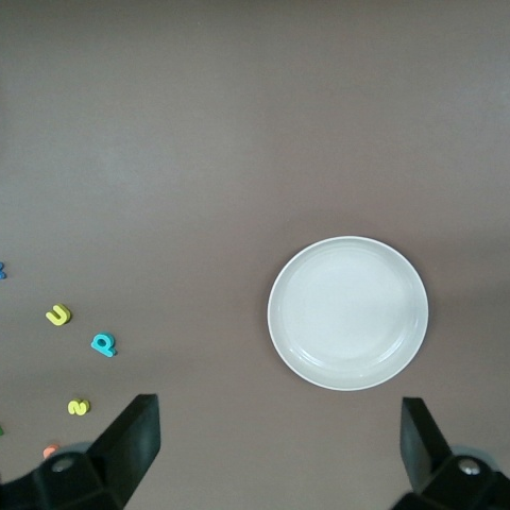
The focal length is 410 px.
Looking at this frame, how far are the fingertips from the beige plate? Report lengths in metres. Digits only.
0.370

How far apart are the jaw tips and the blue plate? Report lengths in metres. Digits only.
no blue plate in this image

